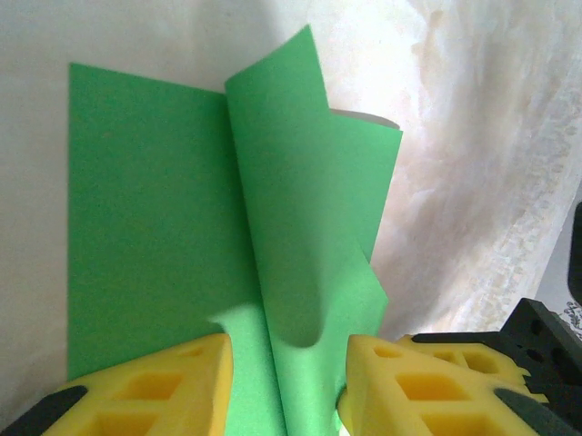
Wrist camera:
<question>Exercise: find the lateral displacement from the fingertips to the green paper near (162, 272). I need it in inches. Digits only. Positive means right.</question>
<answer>-1.0</answer>
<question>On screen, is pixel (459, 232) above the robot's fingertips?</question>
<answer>yes</answer>
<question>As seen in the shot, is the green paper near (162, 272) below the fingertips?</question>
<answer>no</answer>
